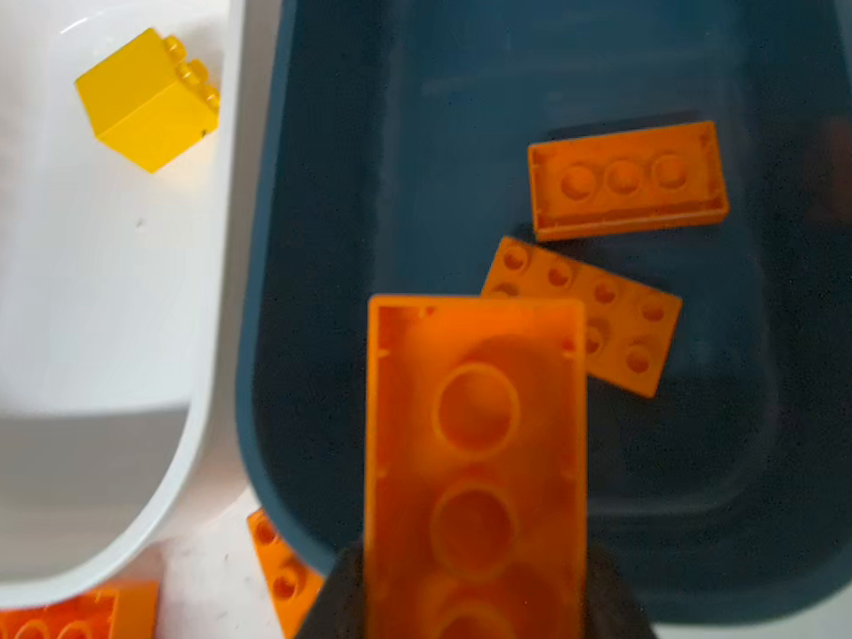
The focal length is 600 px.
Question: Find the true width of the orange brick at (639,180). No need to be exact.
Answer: Close to 34 mm.

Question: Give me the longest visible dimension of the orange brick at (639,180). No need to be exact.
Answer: Probably 64 mm.

